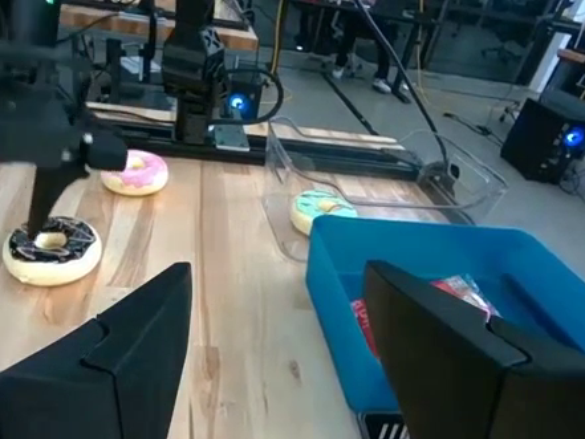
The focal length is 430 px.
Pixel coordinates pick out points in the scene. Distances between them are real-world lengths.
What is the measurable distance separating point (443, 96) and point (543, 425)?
17.424 ft

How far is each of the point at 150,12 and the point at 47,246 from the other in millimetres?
1344

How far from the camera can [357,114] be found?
12.155 feet

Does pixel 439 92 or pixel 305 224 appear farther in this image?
pixel 439 92

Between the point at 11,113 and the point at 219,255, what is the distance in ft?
0.811

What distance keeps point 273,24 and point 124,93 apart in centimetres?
227.0

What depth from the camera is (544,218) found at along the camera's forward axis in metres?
2.742

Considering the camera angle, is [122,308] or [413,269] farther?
[413,269]

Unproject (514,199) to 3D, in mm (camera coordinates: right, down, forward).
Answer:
(1407, -129, 2908)

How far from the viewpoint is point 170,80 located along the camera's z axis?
1.828 ft

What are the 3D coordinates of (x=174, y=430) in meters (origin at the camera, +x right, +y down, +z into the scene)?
(-0.080, 0.142, 0.285)

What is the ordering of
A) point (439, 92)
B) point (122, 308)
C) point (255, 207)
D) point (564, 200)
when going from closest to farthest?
point (122, 308) < point (255, 207) < point (564, 200) < point (439, 92)

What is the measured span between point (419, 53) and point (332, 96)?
1.241m

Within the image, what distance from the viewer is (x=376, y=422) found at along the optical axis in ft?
0.886

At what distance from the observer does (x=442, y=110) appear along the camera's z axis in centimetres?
442.7

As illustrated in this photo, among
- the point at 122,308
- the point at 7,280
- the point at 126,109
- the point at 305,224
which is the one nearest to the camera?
the point at 122,308

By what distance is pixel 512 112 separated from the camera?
14.146ft

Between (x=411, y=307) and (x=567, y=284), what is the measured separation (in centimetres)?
44.1

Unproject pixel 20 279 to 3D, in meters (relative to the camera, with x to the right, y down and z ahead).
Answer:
(-0.232, 0.051, 0.344)

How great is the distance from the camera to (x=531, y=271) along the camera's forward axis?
19.25 inches

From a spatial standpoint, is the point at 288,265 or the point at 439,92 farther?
the point at 439,92

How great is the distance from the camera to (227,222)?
0.508 metres

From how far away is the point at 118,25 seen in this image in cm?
142.7
